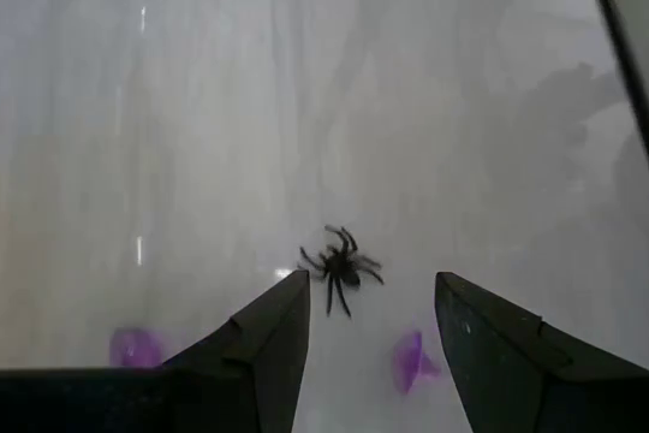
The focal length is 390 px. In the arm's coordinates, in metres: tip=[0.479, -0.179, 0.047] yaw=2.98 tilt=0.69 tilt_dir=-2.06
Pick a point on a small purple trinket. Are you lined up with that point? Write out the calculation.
Small purple trinket: pixel (136, 348)
Going straight down, the gripper lands at: (336, 302)
Error right in the image: about -0.069 m
Error up in the image: about -0.016 m
Image right, in the arm's axes = (cos(yaw), sin(yaw)) = (cos(2.98), sin(2.98)) = (-0.987, 0.161)
Image up, in the arm's axes = (-sin(yaw), cos(yaw)) = (-0.161, -0.987)
Move = error right * image right + error up * image up = -0.069 * (-0.987, 0.161) + (-0.016) * (-0.161, -0.987) = (0.071, 0.005) m
Target = tip + move = (0.479, -0.179) + (0.071, 0.005) = (0.550, -0.174) m
Length of the move = sqrt(0.071^2 + 0.005^2) = 0.071 m
Lined up (within 0.02 m)? 0.071 >= 0.02, so no
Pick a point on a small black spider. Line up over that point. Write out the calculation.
Small black spider: pixel (339, 266)
Going straight down, the gripper lands at: (336, 302)
Error right in the image: about 0.001 m
Error up in the image: about 0.014 m
Image right, in the arm's axes = (cos(yaw), sin(yaw)) = (cos(2.98), sin(2.98)) = (-0.987, 0.161)
Image up, in the arm's axes = (-sin(yaw), cos(yaw)) = (-0.161, -0.987)
Move = error right * image right + error up * image up = 0.001 * (-0.987, 0.161) + 0.014 * (-0.161, -0.987) = (-0.003, -0.014) m
Target = tip + move = (0.479, -0.179) + (-0.003, -0.014) = (0.476, -0.193) m
Length of the move = sqrt((-0.003)^2 + (-0.014)^2) = 0.014 m
Lined up to begin with (within 0.02 m)? 0.014 < 0.02, so yes
